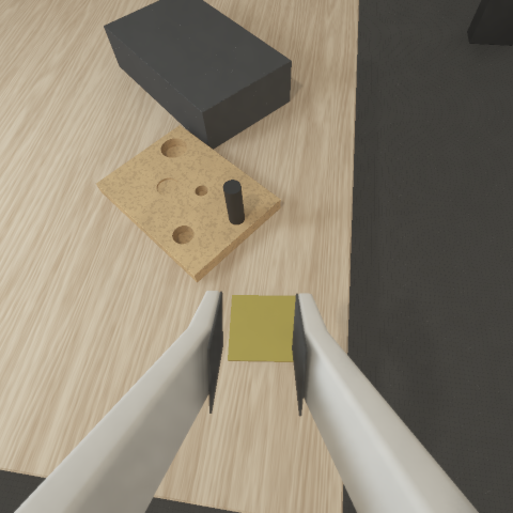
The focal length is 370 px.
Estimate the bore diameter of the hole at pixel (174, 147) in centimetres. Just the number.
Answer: 3.5
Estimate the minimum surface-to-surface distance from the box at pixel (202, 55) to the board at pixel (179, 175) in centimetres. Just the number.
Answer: 0.5
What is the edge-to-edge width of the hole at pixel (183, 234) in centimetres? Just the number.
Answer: 2.5
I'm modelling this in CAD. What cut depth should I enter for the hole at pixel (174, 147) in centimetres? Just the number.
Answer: 1.4
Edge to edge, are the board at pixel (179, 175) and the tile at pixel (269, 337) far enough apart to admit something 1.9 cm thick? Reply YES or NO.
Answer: YES
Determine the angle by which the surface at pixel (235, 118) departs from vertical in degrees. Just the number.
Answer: 0
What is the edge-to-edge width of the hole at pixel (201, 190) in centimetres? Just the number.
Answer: 1.7
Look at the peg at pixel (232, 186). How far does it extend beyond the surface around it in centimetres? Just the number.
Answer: 5.8
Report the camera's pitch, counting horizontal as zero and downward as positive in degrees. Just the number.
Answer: 62
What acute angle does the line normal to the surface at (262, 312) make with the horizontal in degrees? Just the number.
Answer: 90
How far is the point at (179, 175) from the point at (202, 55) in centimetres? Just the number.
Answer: 18.0
